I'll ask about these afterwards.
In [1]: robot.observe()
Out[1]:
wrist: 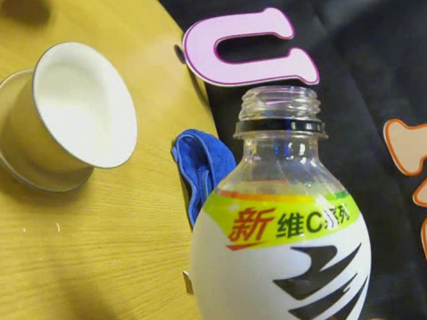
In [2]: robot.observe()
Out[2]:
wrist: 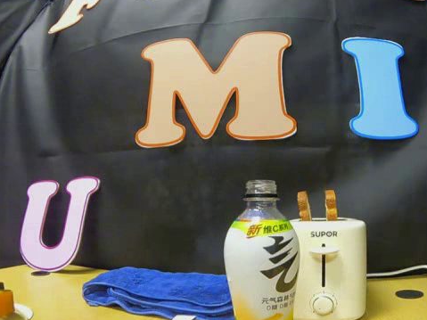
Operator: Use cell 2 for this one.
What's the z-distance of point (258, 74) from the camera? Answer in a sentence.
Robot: It's about 67.5 centimeters away.
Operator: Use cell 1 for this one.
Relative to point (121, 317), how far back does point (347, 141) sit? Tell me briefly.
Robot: Close to 38.3 centimeters.
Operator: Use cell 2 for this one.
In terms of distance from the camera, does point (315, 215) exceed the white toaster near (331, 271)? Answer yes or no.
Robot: Yes
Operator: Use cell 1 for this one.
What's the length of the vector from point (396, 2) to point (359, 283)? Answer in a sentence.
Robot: That's roughly 93.5 centimeters.
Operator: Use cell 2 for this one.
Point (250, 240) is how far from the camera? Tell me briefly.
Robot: Looks like 21.0 centimeters.
